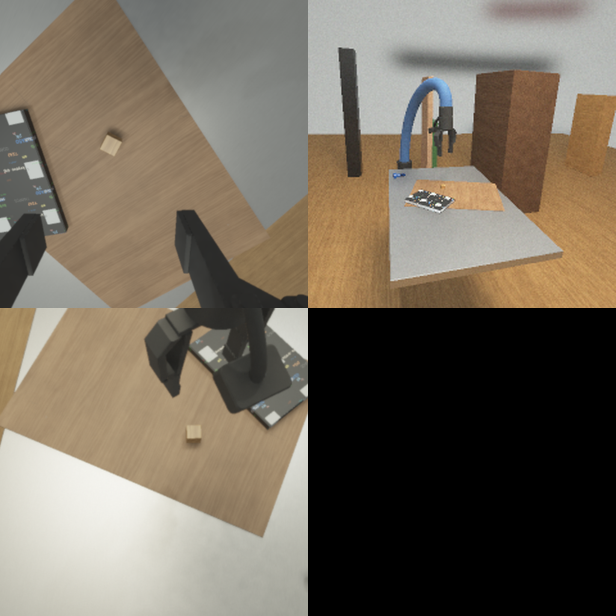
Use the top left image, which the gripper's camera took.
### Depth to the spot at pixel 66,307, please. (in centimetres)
34.2 cm

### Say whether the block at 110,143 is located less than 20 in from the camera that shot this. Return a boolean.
true

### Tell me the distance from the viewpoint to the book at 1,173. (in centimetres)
23.7 cm

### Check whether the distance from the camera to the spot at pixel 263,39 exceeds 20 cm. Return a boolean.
true

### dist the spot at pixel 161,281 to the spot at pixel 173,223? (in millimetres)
117 mm

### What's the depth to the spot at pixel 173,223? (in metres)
0.313 m

